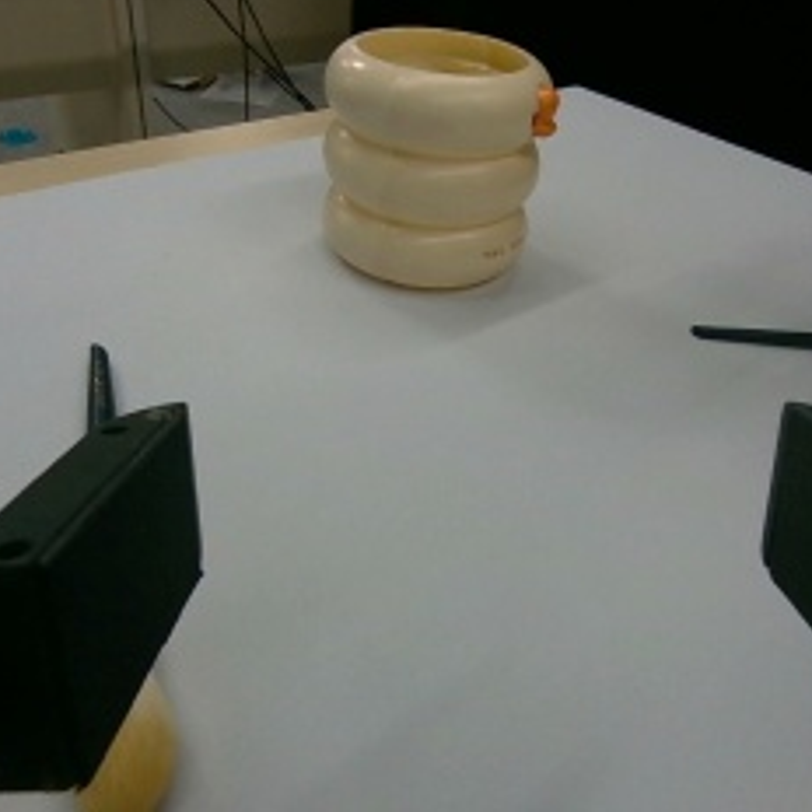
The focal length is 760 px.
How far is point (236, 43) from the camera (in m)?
1.525
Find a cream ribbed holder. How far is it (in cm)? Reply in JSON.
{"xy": [442, 96], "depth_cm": 30.3}
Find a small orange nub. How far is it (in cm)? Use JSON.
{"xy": [544, 120], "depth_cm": 32.7}
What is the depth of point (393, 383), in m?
0.305
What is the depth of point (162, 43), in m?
1.450
